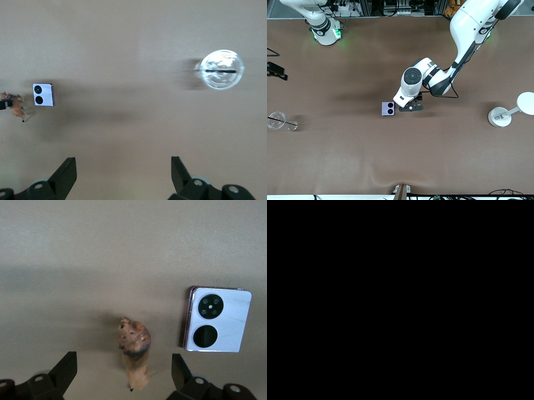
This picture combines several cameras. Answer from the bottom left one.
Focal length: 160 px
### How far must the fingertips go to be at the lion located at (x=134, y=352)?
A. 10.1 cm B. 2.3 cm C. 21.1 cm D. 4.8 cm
B

